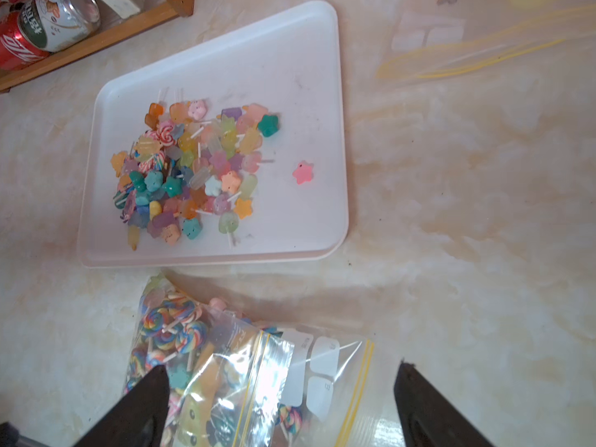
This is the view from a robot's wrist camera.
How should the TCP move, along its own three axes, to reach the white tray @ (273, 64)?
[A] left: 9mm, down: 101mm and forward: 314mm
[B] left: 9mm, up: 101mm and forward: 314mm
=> [B] left: 9mm, up: 101mm and forward: 314mm
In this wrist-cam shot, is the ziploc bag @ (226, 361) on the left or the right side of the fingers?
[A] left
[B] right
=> [A] left
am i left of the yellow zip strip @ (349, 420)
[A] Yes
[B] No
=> [A] Yes
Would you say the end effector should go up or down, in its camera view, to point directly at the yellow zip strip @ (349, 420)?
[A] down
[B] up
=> [A] down
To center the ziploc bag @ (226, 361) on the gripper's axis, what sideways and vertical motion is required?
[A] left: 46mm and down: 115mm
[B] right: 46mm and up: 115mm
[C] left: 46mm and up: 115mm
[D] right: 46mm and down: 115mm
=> [A] left: 46mm and down: 115mm
